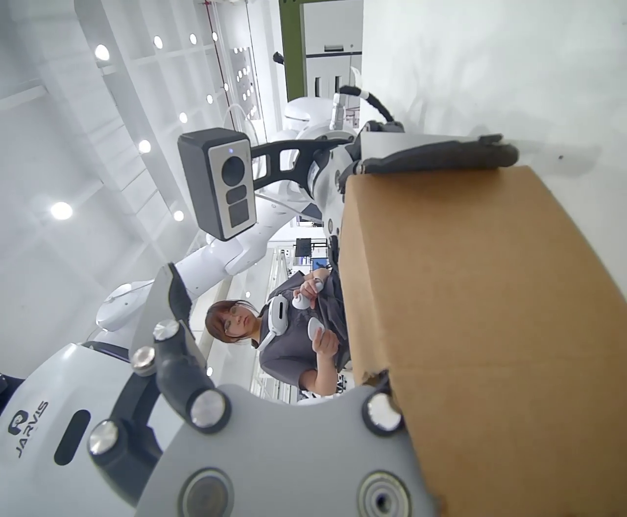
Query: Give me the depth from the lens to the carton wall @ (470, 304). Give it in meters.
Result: Somewhere near 0.061 m.
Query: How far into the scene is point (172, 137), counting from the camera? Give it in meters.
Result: I'd estimate 4.931 m.
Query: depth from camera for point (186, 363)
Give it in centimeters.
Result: Estimated at 6.9 cm.
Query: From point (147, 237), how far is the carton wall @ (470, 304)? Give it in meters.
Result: They're about 5.523 m apart.
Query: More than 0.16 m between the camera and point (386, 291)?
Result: No
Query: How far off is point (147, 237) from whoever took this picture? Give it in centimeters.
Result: 455.3 cm from the camera.
